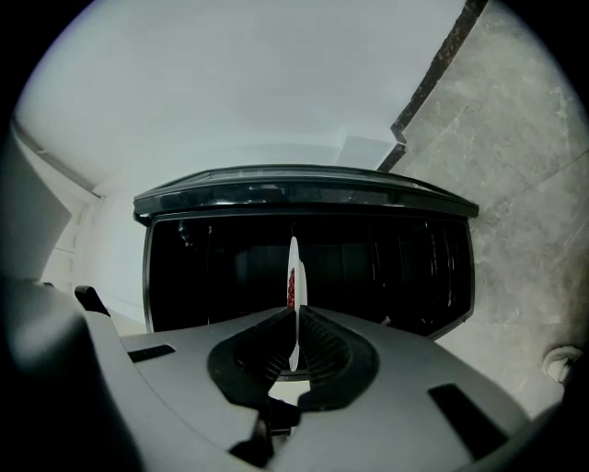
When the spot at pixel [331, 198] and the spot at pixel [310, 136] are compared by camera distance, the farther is the spot at pixel [310, 136].
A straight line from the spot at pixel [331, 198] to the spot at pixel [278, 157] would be 72.1 centimetres long.
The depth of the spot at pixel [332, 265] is 55.1 centimetres.
